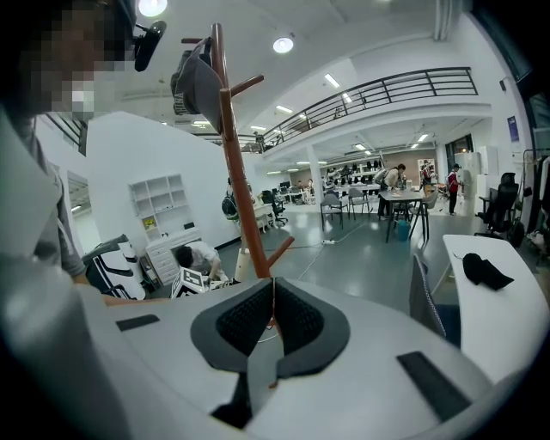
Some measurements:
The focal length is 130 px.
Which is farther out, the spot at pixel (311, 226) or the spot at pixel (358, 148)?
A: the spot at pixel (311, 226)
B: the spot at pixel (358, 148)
B

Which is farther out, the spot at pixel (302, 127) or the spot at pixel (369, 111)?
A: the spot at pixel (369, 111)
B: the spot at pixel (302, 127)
B

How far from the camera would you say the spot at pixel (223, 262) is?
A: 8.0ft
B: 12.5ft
A

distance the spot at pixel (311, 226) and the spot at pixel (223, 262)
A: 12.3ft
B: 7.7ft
B

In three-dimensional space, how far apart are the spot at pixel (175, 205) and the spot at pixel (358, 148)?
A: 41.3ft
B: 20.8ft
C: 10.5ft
B

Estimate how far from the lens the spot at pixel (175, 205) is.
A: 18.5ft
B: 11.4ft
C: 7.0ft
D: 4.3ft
C

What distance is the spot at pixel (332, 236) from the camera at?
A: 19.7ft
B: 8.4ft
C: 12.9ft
B

